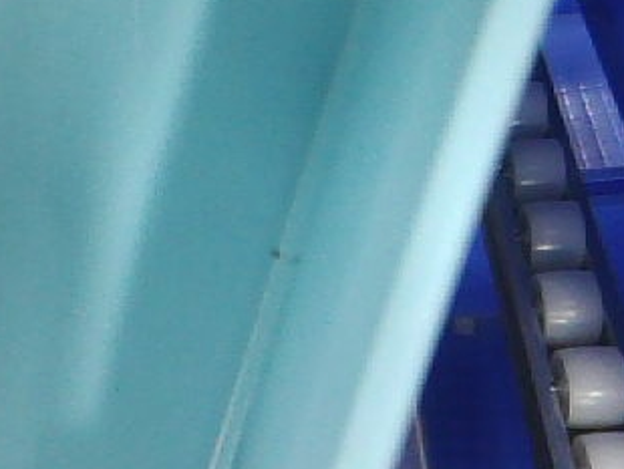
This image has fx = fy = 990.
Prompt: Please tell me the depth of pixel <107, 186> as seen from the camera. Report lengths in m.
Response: About 0.180 meters.

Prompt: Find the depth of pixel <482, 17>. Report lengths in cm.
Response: The camera is 8.8 centimeters from pixel <482, 17>.

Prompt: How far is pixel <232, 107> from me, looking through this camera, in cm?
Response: The depth is 17.8 centimeters.

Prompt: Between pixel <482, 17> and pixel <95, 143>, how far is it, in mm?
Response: I'd say 105 millimeters.

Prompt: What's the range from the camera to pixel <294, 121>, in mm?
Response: Around 182 millimeters.

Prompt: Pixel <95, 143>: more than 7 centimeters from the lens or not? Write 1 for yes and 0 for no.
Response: 1

